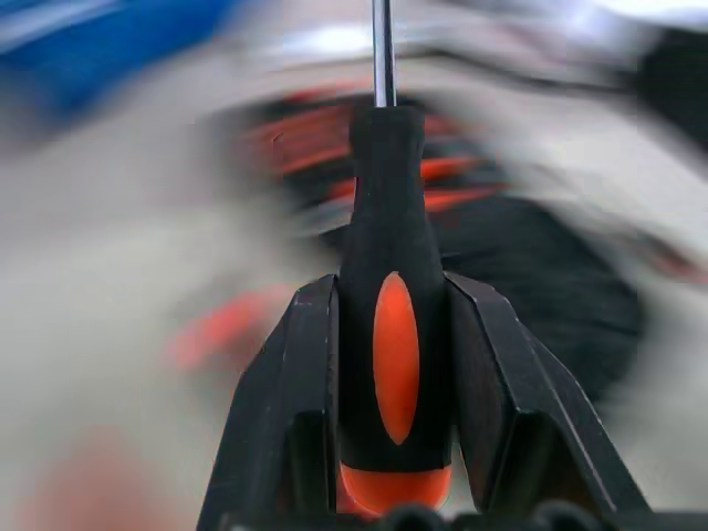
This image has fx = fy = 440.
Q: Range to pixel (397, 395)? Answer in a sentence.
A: The distance between the camera and pixel (397, 395) comes out to 7.7cm.
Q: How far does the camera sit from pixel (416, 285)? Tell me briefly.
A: The distance from the camera to pixel (416, 285) is 8.3cm.
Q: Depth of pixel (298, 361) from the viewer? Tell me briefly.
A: Measured from the camera, pixel (298, 361) is 6.5cm away.
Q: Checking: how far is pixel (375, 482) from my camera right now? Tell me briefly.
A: The z-distance from the camera to pixel (375, 482) is 8.1cm.
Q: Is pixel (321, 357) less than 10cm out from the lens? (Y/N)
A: Y
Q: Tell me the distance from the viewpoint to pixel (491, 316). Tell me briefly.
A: Pixel (491, 316) sits 7.3cm from the camera.
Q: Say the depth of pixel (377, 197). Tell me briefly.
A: Measured from the camera, pixel (377, 197) is 8.9cm away.
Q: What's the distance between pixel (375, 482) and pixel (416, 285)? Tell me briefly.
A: Pixel (375, 482) and pixel (416, 285) sit about 3.8cm from each other.
